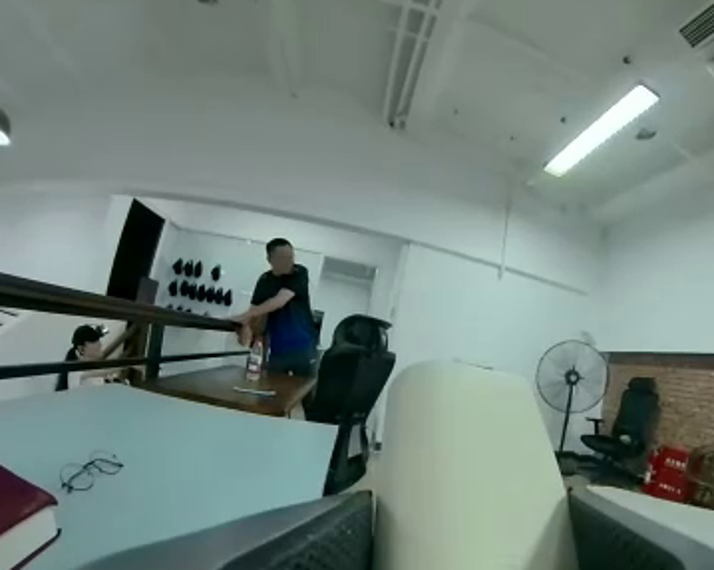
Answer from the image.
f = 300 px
**Compute the norm of the vector from the spot at [508, 138] to the tabletop at pixel [203, 463].**
11.2 feet.

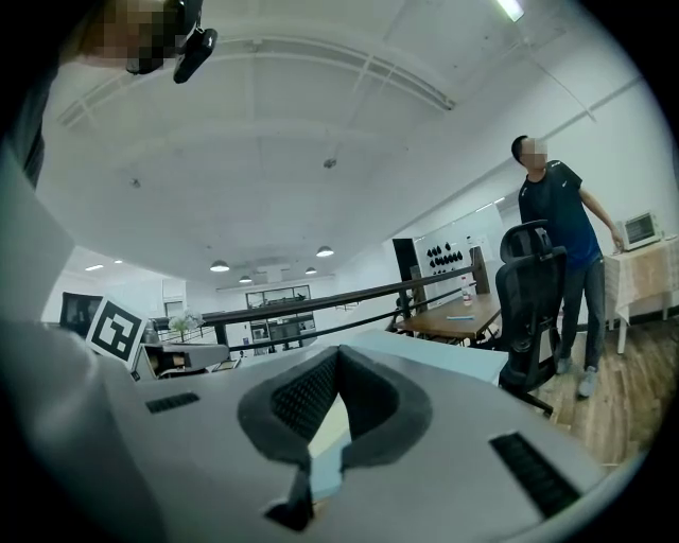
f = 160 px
**Compute the norm of the vector from the spot at [351, 217] to the spot at [466, 317].**
14.2 feet.

